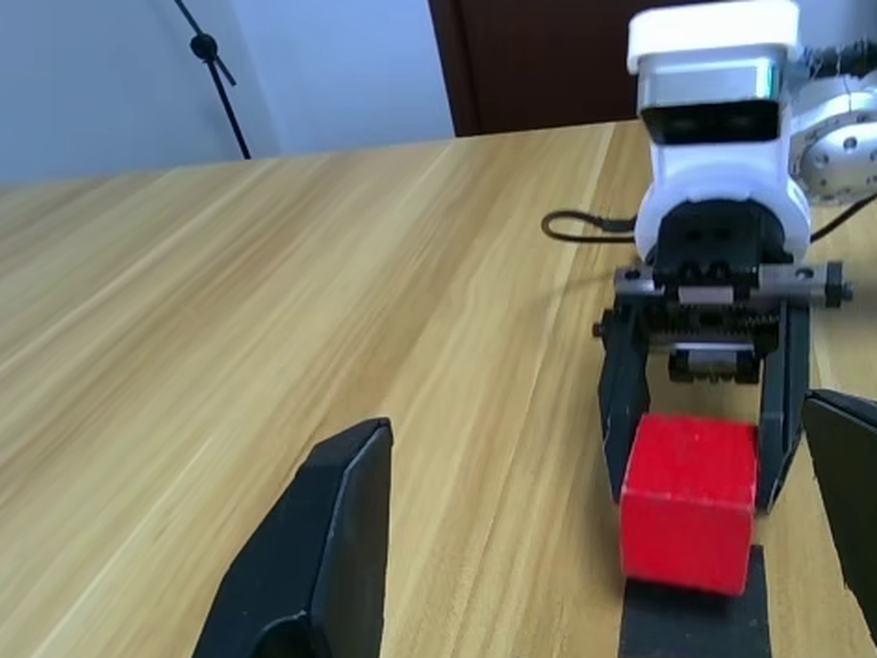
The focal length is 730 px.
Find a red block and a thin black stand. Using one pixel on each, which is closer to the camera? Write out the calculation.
Red block: at (686, 503), depth ≈ 22.8 cm
Thin black stand: at (204, 49), depth ≈ 173.2 cm
Depths: 22.8 < 173.2
Answer: red block
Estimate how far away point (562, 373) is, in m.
0.37
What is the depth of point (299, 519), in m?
0.09
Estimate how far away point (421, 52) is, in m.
1.84
